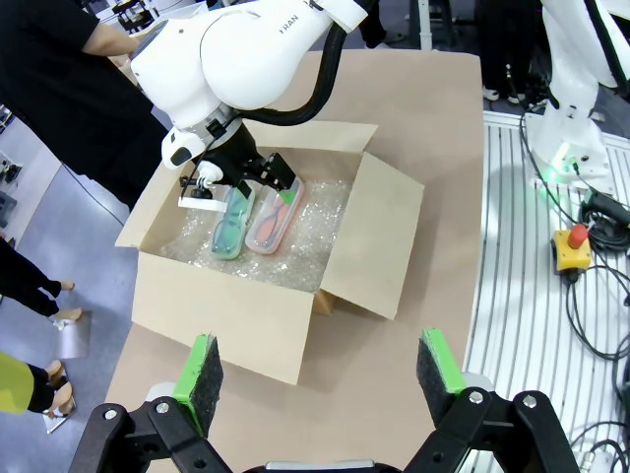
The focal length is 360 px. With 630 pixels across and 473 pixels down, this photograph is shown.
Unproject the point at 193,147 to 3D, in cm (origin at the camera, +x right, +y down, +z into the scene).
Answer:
(-16.4, -12.8, 45.3)

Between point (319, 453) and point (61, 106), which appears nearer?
point (319, 453)

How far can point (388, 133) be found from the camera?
71.0cm

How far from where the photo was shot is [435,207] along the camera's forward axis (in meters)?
0.602

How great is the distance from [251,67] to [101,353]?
6.302 feet

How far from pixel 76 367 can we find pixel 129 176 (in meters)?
1.389

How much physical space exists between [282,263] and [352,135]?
0.263m

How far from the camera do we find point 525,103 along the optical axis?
171.5 centimetres

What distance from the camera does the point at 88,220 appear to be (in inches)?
89.66

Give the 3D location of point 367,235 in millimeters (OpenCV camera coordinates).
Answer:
(76, -10, 510)

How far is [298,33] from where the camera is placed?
0.327 m

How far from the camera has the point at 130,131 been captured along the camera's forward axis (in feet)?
3.134

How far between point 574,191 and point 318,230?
2.061 ft

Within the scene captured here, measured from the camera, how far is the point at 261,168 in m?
0.537

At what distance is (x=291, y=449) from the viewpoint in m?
0.463

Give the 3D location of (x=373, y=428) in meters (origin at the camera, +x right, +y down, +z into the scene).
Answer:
(0.083, 0.264, 0.455)

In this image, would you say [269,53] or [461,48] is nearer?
[269,53]

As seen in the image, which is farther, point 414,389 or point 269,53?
point 414,389

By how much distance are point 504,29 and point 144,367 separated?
200.5 cm

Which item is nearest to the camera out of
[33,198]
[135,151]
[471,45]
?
[135,151]

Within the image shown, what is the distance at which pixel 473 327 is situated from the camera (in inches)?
24.57

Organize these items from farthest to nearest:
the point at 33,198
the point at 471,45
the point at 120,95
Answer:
the point at 33,198 > the point at 471,45 > the point at 120,95

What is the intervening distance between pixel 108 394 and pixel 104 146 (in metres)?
0.722
